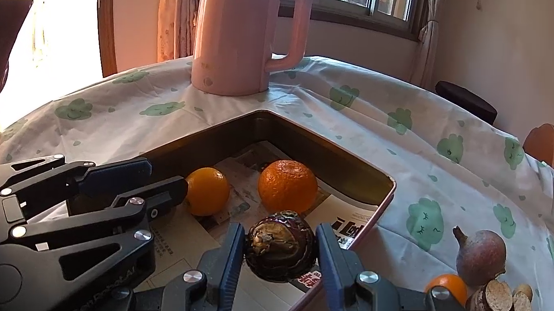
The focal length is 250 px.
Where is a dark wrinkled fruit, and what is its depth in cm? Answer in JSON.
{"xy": [280, 245], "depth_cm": 10.7}
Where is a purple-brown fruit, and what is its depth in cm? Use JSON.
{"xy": [481, 253], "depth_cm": 13.0}
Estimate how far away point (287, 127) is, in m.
0.232
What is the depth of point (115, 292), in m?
0.061
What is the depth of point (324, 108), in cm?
35.4
